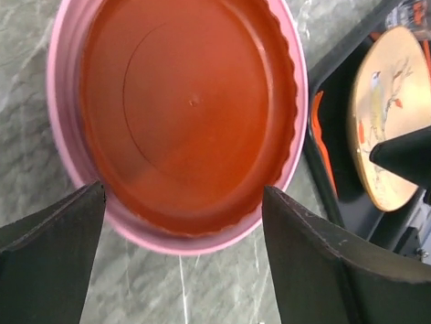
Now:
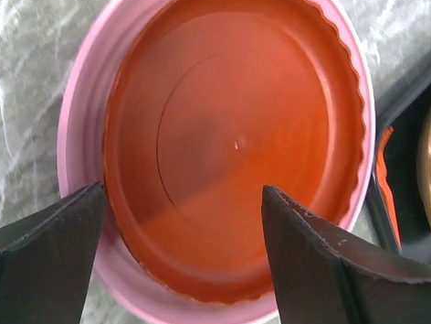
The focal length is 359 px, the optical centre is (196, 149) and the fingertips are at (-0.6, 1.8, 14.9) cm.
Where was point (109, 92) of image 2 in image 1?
[81, 53]
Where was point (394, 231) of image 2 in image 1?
[331, 182]
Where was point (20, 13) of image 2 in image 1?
out of view
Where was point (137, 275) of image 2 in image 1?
[119, 208]
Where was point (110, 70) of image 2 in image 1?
[82, 30]
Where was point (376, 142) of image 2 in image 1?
[309, 103]
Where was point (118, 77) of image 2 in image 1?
[87, 40]
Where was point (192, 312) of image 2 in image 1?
[163, 238]
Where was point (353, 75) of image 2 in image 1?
[283, 41]
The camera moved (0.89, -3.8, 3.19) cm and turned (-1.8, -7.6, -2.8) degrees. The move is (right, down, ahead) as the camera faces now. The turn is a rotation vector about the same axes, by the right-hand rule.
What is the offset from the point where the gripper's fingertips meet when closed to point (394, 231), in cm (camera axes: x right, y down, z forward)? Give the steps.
Match in image 1: (331, 182)
Lens distortion: small
Without the rotation = (331, 182) rotated by (1.8, 7.6, 2.8) degrees = (386, 180)
Disparity in y = 180 - 231 = -51 px
Pixels from centre = 180 - 149 = 31 px
Depth = (focal length · move down - pixels from centre · move ahead) / disparity = (359 · (-3.8) - 31 · 3.19) / (-51) = (-1364.2 - 98.89) / (-51) = -1463.09 / (-51) = 28.7 cm
Right of the camera ≈ 16.1 cm
Down from the camera ≈ 6.6 cm
From the fingertips = (right, down, depth) - fingertips = (16.1, 6.6, 28.7) - (-0.6, 1.8, 14.9) = (16.7, 4.8, 13.8) cm
Between the fingers? no
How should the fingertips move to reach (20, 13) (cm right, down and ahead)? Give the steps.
Match in image 1: out of view, so can't triangulate
Estimated depth ≈ 14.9 cm
Right of the camera = (x - centre x) · depth / focal length = (20 - 196) · 14.9 / 359 = -7.3 cm
Down from the camera = (y - centre y) · depth / focal length = (13 - 149) · 14.9 / 359 = -5.6 cm
From the fingertips = (right, down, depth) - fingertips = (-7.3, -5.6, 14.9) - (-0.6, 1.8, 14.9) = (-6.7, -7.4, 0.0) cm
Between the fingers? no
